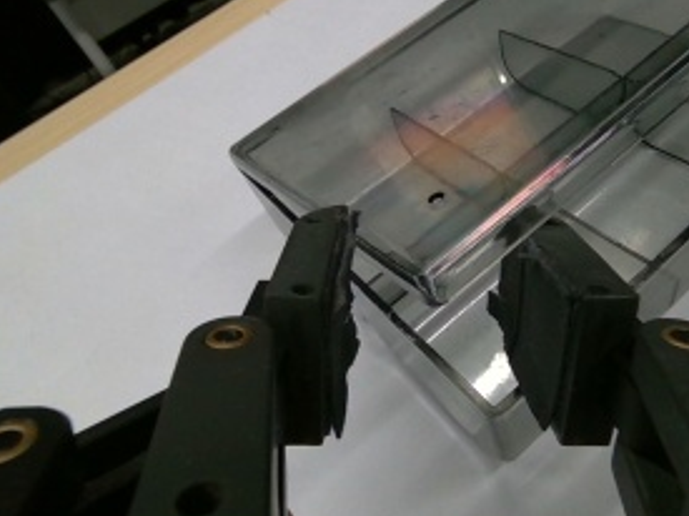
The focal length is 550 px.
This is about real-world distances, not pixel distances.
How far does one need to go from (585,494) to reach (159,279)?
0.580ft

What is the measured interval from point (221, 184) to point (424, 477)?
16.5cm

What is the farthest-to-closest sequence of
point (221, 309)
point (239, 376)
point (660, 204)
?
point (221, 309) → point (660, 204) → point (239, 376)

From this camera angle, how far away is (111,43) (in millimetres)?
1852

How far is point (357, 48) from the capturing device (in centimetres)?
29.3

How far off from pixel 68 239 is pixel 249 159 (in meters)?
0.133

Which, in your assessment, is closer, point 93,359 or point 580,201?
point 580,201

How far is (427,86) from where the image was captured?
0.213m

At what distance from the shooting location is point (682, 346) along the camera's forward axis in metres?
0.066

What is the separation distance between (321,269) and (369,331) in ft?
0.332

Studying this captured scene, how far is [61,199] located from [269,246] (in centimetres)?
13.9

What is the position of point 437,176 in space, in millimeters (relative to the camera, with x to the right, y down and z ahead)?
(37, -32, 211)

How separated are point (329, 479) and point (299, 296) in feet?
0.323

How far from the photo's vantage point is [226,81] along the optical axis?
12.43 inches

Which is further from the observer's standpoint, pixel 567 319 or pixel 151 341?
pixel 151 341

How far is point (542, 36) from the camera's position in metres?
0.232

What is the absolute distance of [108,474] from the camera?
0.222ft

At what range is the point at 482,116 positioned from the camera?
0.743 feet

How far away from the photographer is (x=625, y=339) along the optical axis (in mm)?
72

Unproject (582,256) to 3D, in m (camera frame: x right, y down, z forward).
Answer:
(0.038, 0.000, 0.083)

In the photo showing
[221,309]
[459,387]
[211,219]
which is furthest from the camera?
[211,219]

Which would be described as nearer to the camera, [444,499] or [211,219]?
[444,499]

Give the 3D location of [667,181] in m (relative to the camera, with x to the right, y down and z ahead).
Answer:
(0.111, -0.026, 0.178)
